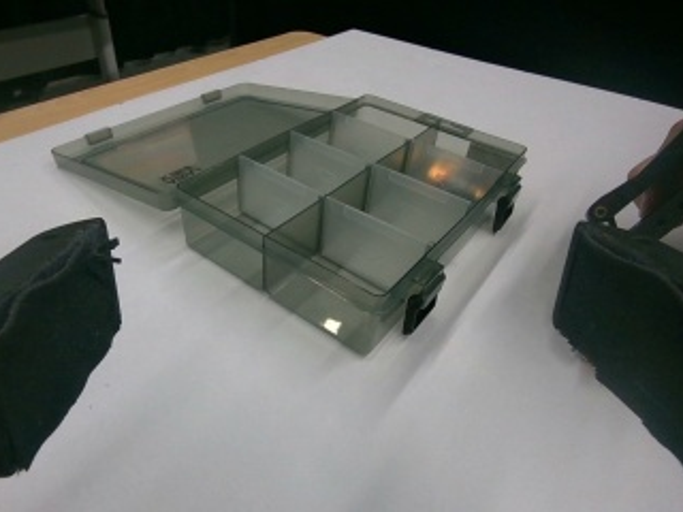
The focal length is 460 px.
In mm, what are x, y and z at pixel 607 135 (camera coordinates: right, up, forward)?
(258, 118, 472)

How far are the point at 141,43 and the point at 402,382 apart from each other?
7.504 feet

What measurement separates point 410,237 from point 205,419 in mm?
126

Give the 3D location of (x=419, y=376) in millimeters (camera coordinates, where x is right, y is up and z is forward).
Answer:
(35, -56, 217)

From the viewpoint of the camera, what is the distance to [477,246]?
0.303 meters

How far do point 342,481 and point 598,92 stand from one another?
57.1 centimetres

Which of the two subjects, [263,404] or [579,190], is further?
[579,190]

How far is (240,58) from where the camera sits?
580 millimetres

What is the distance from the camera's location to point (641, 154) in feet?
1.459

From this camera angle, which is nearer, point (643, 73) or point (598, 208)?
point (598, 208)

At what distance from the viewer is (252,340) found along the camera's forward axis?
22.1 centimetres

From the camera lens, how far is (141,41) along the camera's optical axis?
202.4 cm

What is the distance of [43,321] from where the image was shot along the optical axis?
0.213 feet

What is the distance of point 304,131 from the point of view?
31.8 cm

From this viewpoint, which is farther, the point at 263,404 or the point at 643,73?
the point at 643,73

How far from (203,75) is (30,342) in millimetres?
514

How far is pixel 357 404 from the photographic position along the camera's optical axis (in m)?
0.201

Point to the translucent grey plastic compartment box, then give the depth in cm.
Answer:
[353,225], 24.7 cm
